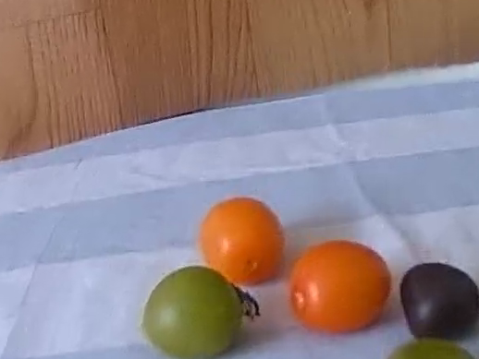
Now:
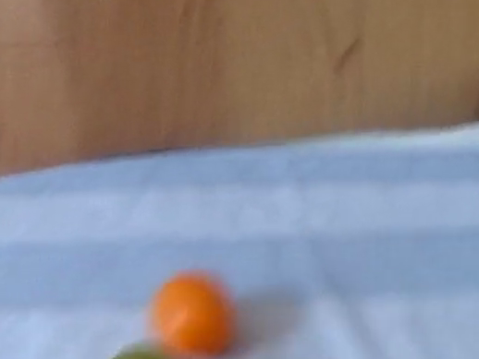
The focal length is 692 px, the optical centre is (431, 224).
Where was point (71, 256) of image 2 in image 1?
[117, 207]
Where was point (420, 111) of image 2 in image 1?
[455, 42]
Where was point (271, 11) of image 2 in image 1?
out of view
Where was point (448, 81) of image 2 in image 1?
out of view
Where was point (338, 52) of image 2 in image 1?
out of view
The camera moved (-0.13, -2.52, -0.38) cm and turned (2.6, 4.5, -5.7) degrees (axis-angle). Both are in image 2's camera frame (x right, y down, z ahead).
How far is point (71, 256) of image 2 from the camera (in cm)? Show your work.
Match in image 1: (117, 207)
Lens distortion: too large to triangulate
Depth by eye ≈ 29.3 cm
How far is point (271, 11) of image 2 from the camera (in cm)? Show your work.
Match in image 1: out of view, so can't triangulate
Depth by eye ≈ 40.3 cm
